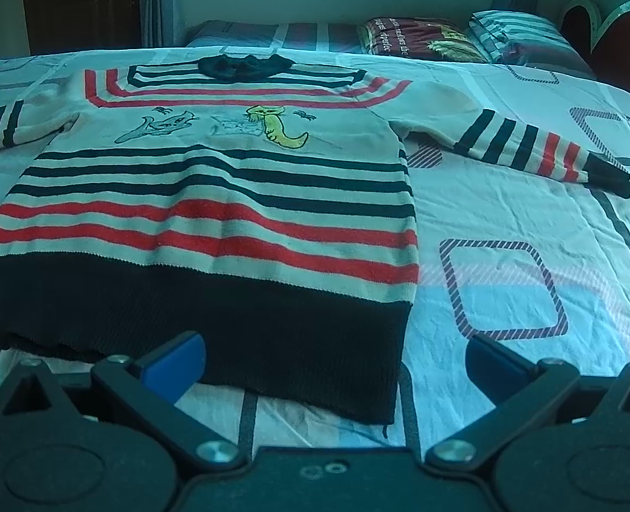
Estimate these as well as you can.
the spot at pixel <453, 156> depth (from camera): 46.4cm.
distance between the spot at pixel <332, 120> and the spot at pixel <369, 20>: 153.4cm.
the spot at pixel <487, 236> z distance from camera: 36.7cm.
